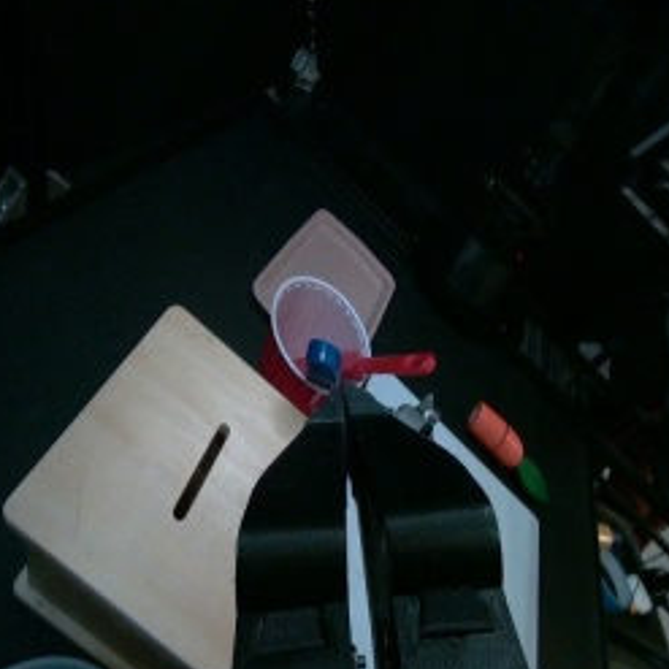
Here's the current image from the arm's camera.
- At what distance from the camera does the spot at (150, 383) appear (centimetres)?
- 27 centimetres
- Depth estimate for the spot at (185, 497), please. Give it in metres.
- 0.25 metres
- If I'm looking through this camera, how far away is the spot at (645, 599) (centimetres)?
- 81 centimetres
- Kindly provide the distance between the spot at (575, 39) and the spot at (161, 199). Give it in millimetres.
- 622 millimetres
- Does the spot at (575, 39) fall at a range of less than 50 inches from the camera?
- Yes
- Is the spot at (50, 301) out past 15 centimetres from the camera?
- Yes
